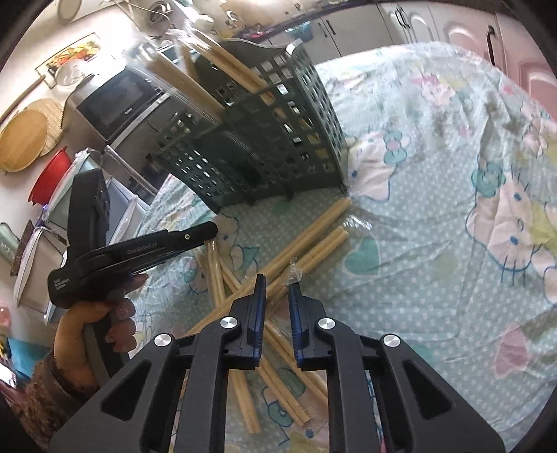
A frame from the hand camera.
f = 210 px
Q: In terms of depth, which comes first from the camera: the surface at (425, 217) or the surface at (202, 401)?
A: Of the two, the surface at (425, 217) and the surface at (202, 401), the one nearest the camera is the surface at (202, 401).
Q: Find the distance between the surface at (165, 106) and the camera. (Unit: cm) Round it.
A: The surface at (165, 106) lies at roughly 126 centimetres from the camera.
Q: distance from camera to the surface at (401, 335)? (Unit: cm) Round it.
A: Along the camera's viewing axis, the surface at (401, 335) is 10 centimetres out.
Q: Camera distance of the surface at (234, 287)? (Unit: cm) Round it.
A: In camera coordinates, the surface at (234, 287) has a depth of 18 centimetres.
